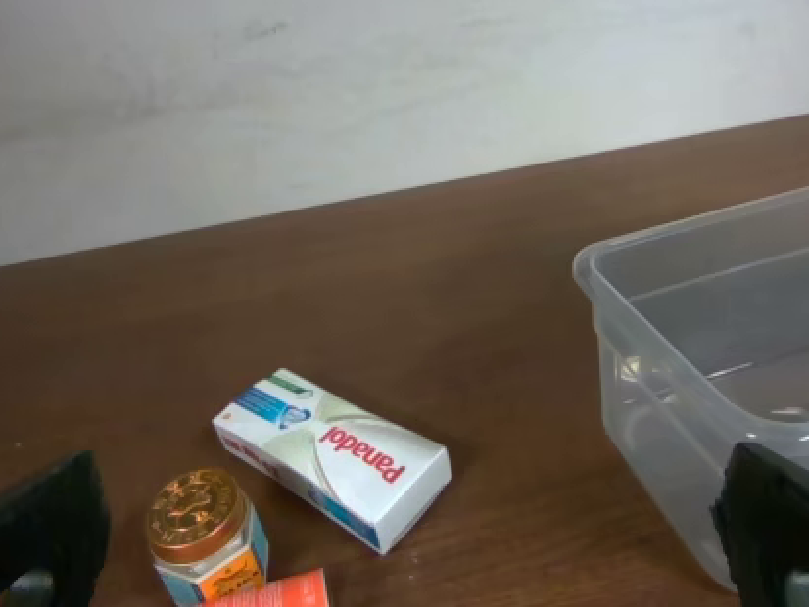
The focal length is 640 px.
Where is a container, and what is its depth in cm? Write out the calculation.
Location: (206, 535)
Endpoints: (152, 549), (258, 521)
Apparent size = sqrt((258 - 152)**2 + (549 - 521)**2) = 110 px
Actual size ~ 4.0 cm
Depth = focal length * actual size / apparent size = 640 * 4.0 / 110 = 23.3 cm
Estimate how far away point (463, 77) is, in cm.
58.5
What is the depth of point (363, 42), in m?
0.560
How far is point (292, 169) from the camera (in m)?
0.602
